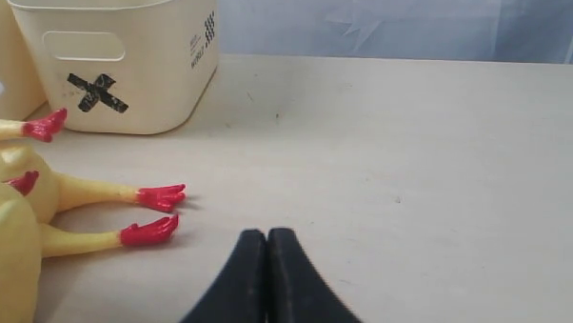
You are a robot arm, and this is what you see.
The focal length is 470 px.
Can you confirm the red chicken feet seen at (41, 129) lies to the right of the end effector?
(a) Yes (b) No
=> b
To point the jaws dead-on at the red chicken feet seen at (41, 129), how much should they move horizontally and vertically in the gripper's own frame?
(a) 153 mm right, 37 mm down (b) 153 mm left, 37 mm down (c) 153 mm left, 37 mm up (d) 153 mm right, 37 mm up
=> b
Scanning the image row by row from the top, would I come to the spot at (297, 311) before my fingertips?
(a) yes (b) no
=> b
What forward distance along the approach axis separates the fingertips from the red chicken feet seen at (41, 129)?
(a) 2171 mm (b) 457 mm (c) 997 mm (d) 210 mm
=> d
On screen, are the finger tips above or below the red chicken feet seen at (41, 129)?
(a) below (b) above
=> a
